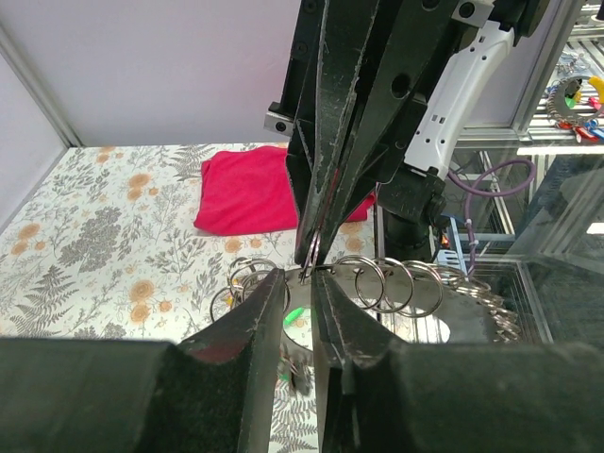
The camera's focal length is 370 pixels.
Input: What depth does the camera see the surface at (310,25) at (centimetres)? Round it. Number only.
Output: 16
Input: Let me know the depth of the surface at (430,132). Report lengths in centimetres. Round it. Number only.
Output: 47
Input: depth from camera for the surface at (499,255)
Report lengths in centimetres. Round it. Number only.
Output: 116
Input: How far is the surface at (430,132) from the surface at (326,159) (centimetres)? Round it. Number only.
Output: 37
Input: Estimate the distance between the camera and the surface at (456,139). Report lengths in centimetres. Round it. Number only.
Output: 48
